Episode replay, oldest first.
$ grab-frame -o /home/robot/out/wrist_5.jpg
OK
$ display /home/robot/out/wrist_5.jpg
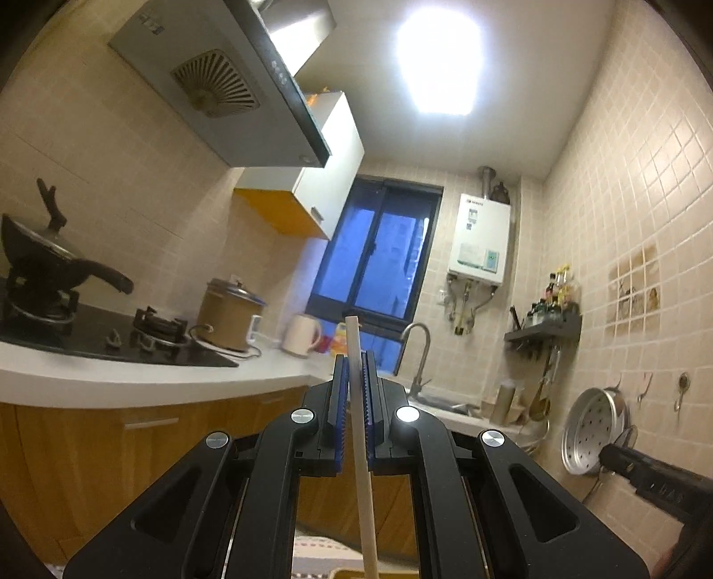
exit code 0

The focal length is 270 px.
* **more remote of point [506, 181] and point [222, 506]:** point [506, 181]
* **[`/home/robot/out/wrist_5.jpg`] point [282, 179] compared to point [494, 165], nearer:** point [282, 179]
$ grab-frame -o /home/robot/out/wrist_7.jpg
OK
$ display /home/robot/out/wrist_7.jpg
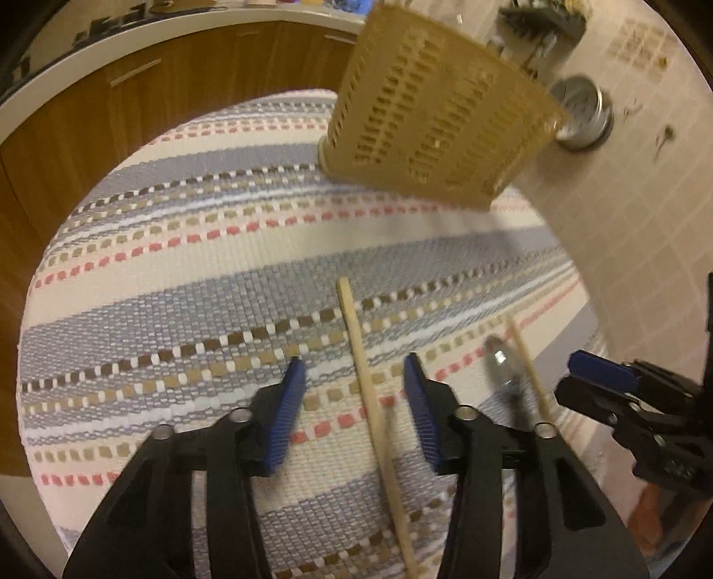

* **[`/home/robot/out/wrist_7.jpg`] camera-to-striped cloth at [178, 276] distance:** 132mm
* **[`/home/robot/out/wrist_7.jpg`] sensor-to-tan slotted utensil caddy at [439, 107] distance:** 151mm
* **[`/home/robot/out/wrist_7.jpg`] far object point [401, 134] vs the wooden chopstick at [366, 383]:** point [401, 134]
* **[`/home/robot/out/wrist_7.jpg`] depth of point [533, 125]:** 159mm
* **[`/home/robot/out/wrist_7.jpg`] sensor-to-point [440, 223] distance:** 225mm
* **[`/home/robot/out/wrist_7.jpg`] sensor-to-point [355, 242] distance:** 183mm
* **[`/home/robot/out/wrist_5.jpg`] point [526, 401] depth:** 1015mm
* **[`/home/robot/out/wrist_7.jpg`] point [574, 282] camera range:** 286mm
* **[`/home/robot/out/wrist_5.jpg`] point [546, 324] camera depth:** 845mm
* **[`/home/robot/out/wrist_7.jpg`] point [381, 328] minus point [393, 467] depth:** 37mm
